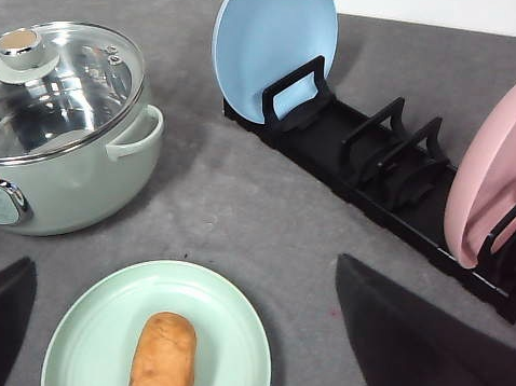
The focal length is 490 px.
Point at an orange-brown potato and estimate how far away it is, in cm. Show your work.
Position in the image: (161, 382)
Opposite edges: (133, 362), (193, 366)
Size in pixels = sqrt((193 - 133)^2 + (366 - 362)^2) = 60 px
Actual size ≈ 5.1 cm
Distance from the camera = focal length * actual size / size in pixels = 490 * 5.1 / 60 = 41.6 cm
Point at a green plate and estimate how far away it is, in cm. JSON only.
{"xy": [86, 366], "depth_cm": 44.8}
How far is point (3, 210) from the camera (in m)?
0.496
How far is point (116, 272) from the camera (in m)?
0.522
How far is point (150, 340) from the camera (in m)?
0.420
